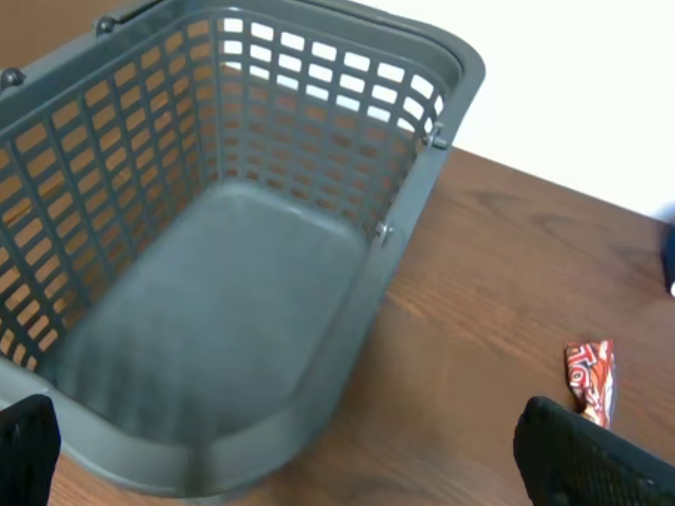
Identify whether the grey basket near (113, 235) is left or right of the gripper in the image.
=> Left, judging by the image.
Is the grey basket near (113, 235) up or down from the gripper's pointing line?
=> Move the gripper down.
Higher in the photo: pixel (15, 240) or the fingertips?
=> In the photo, pixel (15, 240) appears higher than the fingertips.
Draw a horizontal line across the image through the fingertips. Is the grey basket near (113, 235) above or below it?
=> In the image, the grey basket near (113, 235) is above the fingertips.
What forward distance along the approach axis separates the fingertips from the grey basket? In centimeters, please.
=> Something like 38.1 centimeters.
